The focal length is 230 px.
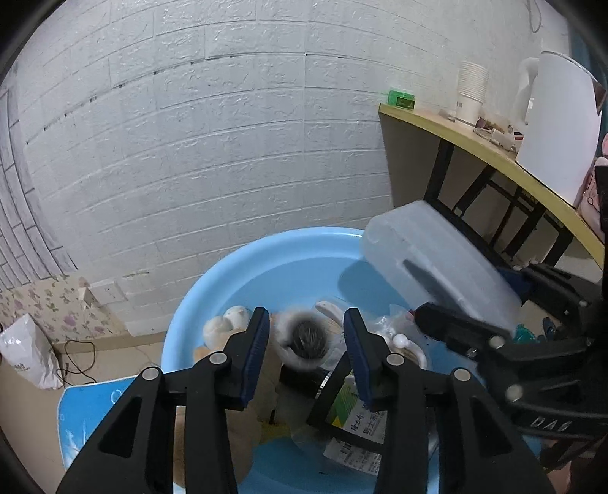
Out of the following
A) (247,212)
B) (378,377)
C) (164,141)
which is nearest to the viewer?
(378,377)

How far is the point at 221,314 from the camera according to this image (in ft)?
0.616

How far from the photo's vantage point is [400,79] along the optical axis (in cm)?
43.0

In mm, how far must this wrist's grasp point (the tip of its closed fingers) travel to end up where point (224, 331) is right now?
76

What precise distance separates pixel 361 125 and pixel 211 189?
38.7 centimetres

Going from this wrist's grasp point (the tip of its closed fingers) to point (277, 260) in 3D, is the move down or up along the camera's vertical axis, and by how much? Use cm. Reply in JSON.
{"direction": "up", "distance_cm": 2.9}

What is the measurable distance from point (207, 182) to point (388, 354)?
0.500m

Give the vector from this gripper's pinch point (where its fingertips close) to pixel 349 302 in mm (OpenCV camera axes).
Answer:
(50, 20, 126)

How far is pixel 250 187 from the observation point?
51.5cm

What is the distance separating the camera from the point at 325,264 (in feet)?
0.803

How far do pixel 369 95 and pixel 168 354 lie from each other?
59.8 cm

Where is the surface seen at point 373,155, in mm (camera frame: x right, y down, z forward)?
(183, -263, 566)

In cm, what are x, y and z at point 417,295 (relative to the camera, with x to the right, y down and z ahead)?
(6.0, 2.2, 11.4)

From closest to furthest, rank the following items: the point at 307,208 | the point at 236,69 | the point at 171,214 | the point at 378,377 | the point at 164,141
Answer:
the point at 378,377 < the point at 236,69 < the point at 164,141 < the point at 171,214 < the point at 307,208

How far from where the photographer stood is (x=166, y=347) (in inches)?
5.30

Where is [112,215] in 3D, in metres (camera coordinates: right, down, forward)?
(-0.457, -0.090, 0.407)

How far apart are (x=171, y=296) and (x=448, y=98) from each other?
3.491ft

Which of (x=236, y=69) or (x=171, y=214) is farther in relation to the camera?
(x=171, y=214)

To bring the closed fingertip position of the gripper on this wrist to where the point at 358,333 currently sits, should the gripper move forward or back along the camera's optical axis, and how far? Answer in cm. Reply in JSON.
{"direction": "back", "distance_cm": 3.5}

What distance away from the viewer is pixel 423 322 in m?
0.109

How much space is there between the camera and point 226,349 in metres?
0.086

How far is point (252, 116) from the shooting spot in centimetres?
40.8

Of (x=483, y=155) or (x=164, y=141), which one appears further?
(x=164, y=141)

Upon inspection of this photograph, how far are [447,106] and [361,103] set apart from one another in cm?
32.7

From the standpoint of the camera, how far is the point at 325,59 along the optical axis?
1.186 feet

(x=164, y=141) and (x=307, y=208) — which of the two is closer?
(x=164, y=141)

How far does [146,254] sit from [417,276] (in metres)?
0.625
